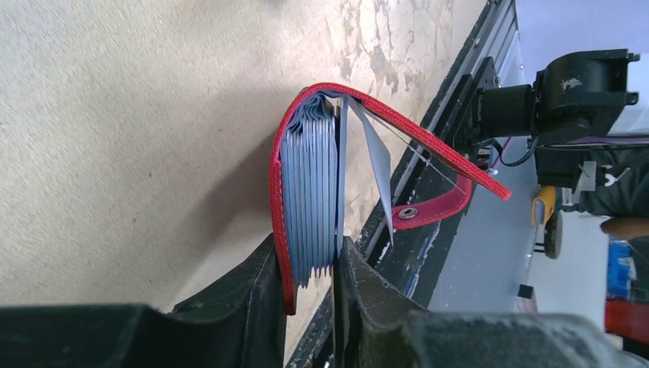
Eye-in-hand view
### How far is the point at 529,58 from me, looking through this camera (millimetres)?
Maybe 634 millimetres.

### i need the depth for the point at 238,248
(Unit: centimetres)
Around 17.6 centimetres.

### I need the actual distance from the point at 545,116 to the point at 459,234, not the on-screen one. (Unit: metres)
Just about 0.164 metres.

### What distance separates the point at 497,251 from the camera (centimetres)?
Somewhere near 55.6 centimetres.

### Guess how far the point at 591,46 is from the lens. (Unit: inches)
It's 22.6 inches away.

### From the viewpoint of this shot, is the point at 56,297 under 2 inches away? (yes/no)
no

